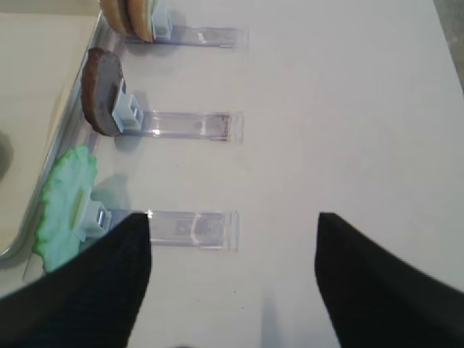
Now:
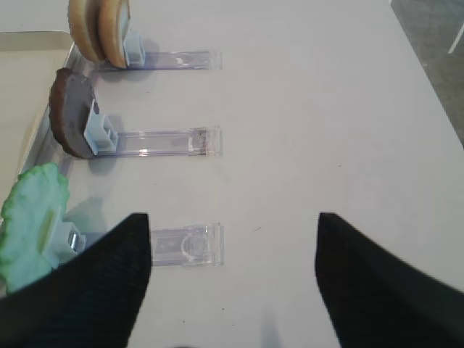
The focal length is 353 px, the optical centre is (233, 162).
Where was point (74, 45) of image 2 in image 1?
[101, 15]
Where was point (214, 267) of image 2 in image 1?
[228, 252]
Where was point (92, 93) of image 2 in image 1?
[120, 71]
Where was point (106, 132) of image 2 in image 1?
[133, 111]
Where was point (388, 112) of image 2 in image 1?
[413, 110]
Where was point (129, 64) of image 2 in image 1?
[155, 38]
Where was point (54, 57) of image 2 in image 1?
[81, 25]
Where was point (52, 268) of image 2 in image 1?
[80, 241]
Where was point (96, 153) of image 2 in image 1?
[122, 131]
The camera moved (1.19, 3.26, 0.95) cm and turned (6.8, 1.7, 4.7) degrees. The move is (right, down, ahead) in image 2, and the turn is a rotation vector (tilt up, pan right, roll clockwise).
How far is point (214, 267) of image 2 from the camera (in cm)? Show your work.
Match in image 1: (228, 252)
Lens distortion: small
Corrected for the turn = (228, 252) rotated by (-6.8, -1.7, -4.7) degrees = (227, 299)
Parallax in y = 299 − 267 = 32 px
Pixels from centre = 299 − 162 = 137 px
Depth = (focal length × move down − pixels from centre × move ahead) ÷ parallax = (353 × 3.26 − 137 × 0.95) ÷ 32 = (1150.78 − 130.15) ÷ 32 = 1020.63 ÷ 32 = 31.9 cm
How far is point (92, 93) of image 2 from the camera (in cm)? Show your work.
Match in image 1: (120, 71)
Lens distortion: small
Corrected for the turn = (120, 71) rotated by (-6.8, -1.7, -4.7) degrees = (106, 124)
Parallax in y = 124 − 93 = 31 px
Pixels from centre = 124 − 162 = -38 px
Depth = (focal length × move down − pixels from centre × move ahead) ÷ parallax = (353 × 3.26 − (-38) × 0.95) ÷ 31 = (1150.78 − (-36.1)) ÷ 31 = 1186.88 ÷ 31 = 38.3 cm
